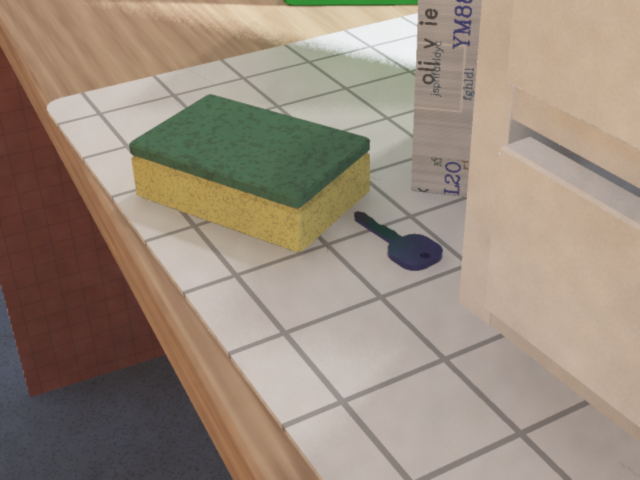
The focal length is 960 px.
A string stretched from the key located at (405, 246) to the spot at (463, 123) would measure 5.8 centimetres.
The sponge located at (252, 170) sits 38.2 centimetres from the camera.
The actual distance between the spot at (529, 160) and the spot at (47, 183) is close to 117.8 centimetres.
